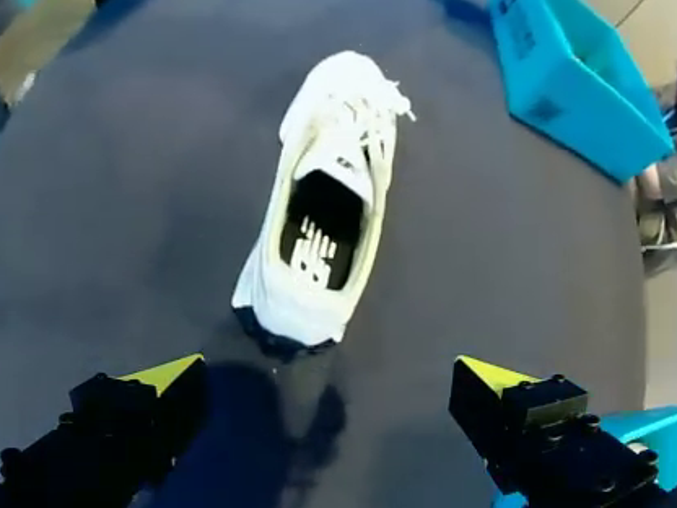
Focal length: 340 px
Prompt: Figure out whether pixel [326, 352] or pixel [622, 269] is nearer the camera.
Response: pixel [326, 352]

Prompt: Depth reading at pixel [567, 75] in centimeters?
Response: 32.2

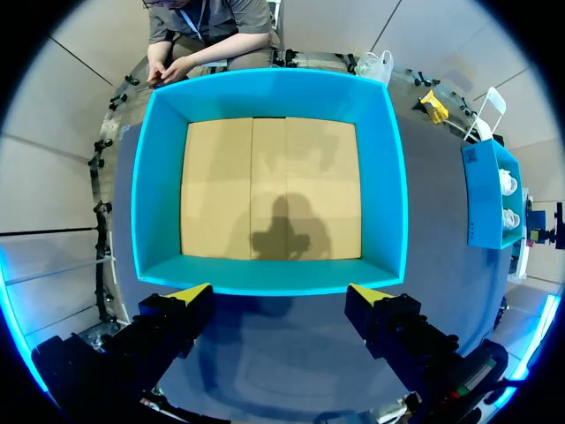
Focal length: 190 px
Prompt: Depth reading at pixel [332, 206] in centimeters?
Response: 34.0

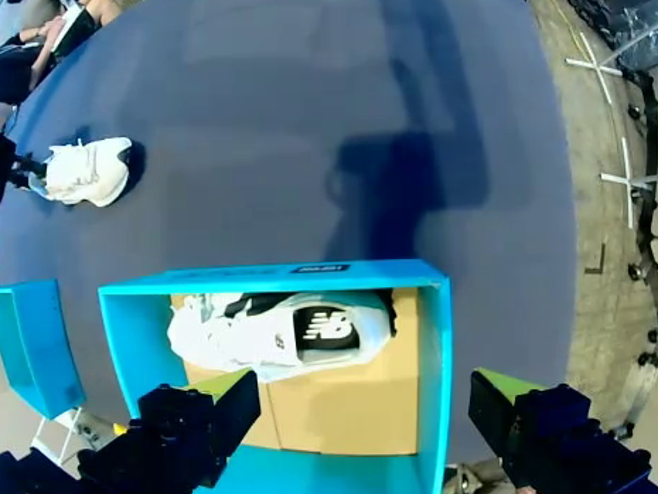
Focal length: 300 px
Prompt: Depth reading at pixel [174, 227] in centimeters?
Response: 40.5

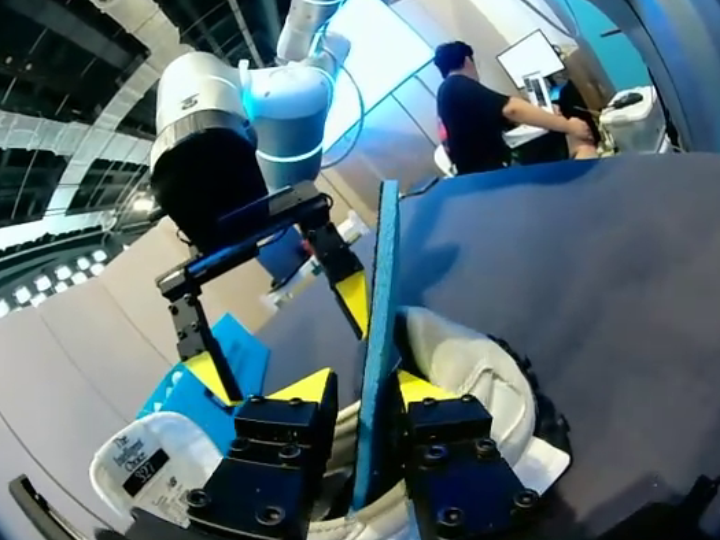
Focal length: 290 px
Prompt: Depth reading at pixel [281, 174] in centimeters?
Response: 35.7

